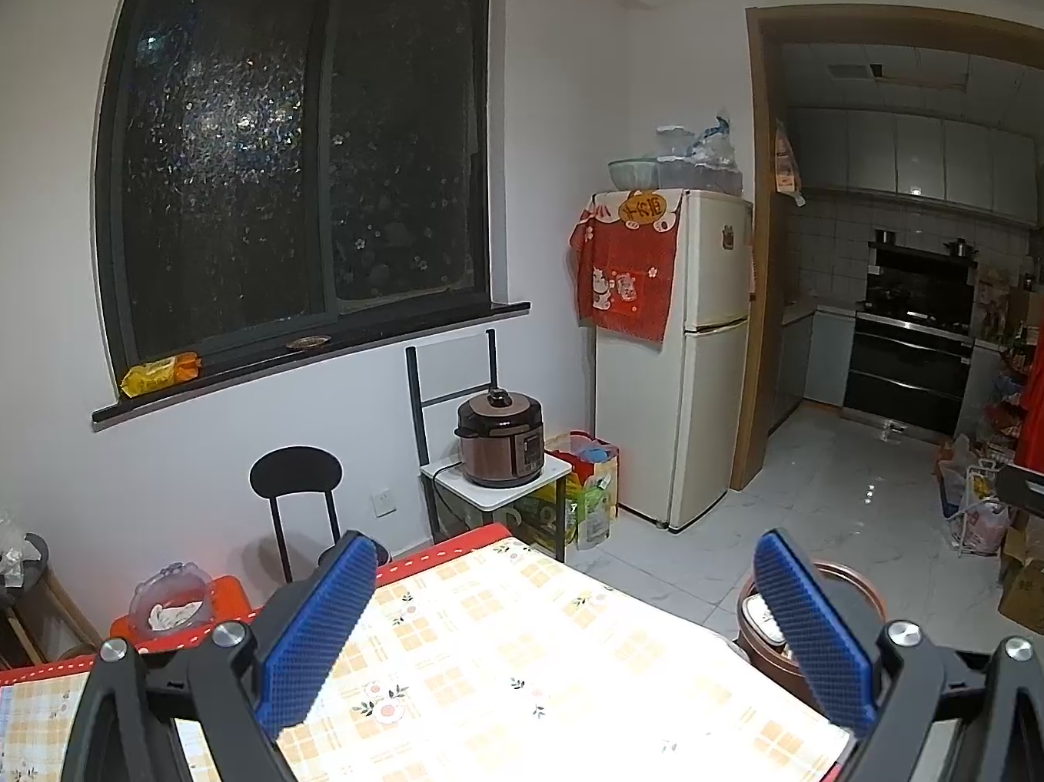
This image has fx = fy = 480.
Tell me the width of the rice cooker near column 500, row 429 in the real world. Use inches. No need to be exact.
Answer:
~10in
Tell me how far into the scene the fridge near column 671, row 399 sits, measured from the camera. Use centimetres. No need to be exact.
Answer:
~177cm
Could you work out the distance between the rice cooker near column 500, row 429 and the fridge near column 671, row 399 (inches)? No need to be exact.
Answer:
~28in
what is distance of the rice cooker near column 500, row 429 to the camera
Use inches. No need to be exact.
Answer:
~55in
